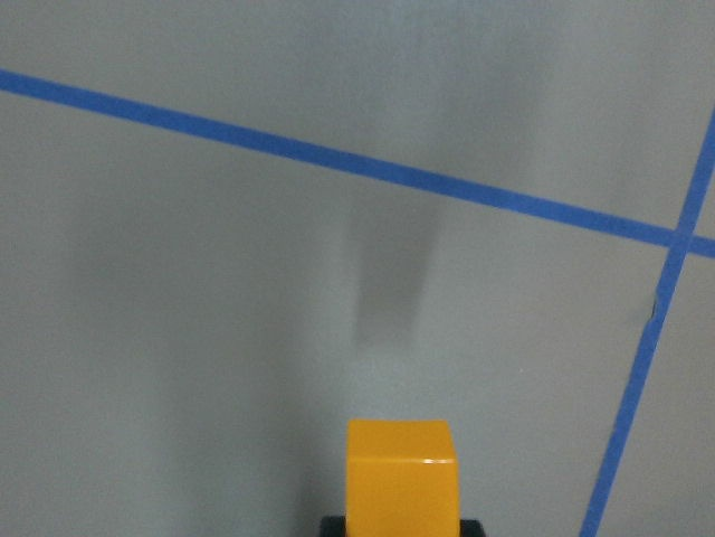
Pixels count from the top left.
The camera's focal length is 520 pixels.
1. Roughly how far is pixel (536,323) from pixel (85,82) in the actual scene in inches?
10.4 inches
2. Distance of pixel (537,368) from the lens in inches?
11.2 inches
3. What's the straight distance from pixel (537,368) over to pixel (125,482) in inches?
9.4 inches
4. Is the gap between the camera and pixel (125,482) smaller than 7 inches?
No
